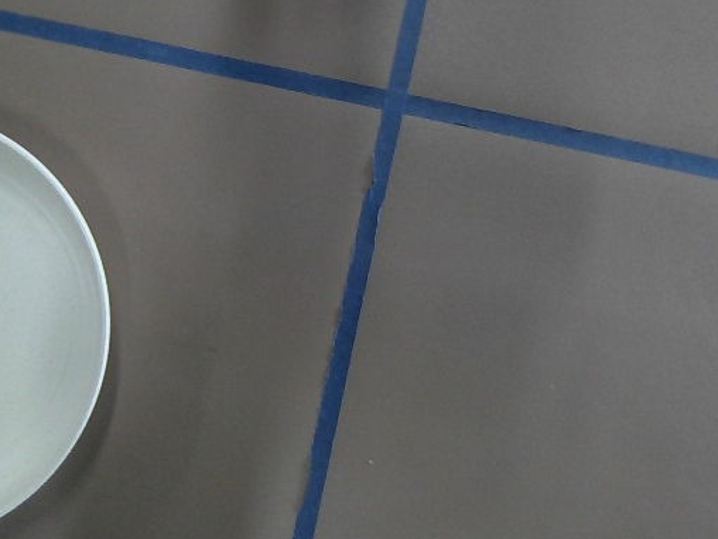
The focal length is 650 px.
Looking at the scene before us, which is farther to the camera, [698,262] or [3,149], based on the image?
[698,262]

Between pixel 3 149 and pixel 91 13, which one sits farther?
pixel 91 13

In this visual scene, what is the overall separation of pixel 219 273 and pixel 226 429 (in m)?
0.08

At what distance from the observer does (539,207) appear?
328 millimetres

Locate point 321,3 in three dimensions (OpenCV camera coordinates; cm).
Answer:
(-1.9, -13.3, 32.8)

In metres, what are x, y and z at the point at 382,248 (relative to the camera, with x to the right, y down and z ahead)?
(0.011, -0.011, 0.325)

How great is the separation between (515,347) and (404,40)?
0.16 metres

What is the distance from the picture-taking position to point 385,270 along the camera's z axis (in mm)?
325

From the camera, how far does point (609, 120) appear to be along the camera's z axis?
0.33m

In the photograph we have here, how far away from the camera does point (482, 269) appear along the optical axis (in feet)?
1.07

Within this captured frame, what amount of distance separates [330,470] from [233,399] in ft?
0.19

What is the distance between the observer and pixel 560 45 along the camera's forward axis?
33.1 cm

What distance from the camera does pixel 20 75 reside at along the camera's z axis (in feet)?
1.06

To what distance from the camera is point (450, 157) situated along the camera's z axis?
1.075 feet

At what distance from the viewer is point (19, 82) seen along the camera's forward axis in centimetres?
32.4

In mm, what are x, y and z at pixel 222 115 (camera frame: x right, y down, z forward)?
(-68, -77, 325)

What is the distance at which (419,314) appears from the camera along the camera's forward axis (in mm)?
325

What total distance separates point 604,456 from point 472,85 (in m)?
0.19

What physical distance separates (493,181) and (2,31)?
25.9cm

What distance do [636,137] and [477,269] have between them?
0.336 ft
